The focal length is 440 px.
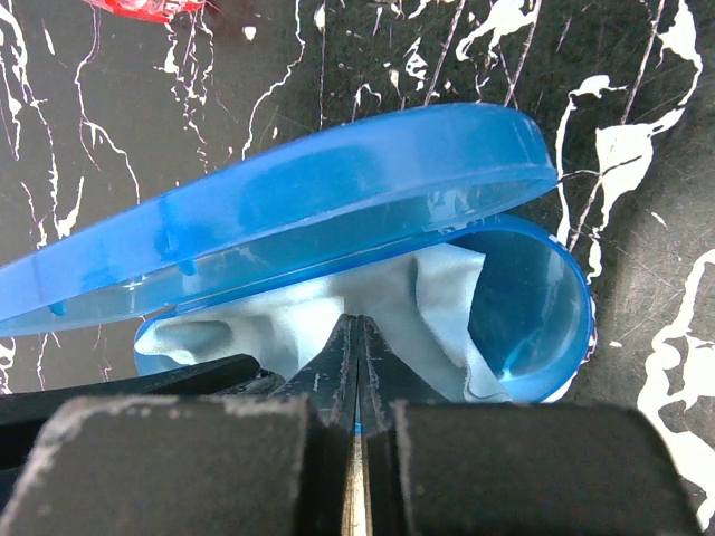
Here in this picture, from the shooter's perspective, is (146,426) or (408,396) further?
(408,396)

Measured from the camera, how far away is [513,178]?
0.245ft

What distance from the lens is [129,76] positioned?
17.1cm

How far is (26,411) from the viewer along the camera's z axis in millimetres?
111

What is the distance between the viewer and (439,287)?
0.128 m

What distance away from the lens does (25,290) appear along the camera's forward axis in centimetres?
9.2

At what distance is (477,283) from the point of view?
13.3cm

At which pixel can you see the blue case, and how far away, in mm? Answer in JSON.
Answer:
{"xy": [279, 212], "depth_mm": 70}

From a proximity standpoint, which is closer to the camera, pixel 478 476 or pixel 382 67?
pixel 478 476

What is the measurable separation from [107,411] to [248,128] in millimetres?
138

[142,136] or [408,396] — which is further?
[142,136]

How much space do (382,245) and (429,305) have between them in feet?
0.078

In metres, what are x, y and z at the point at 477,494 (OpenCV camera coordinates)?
(0.008, 0.015, 0.030)

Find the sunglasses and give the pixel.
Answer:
(145, 9)

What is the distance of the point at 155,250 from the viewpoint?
7.6 centimetres

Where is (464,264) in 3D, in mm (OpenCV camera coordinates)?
(28, -2, 122)

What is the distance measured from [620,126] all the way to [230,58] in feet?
0.410

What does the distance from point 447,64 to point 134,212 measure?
0.094m

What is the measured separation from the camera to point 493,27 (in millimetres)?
118
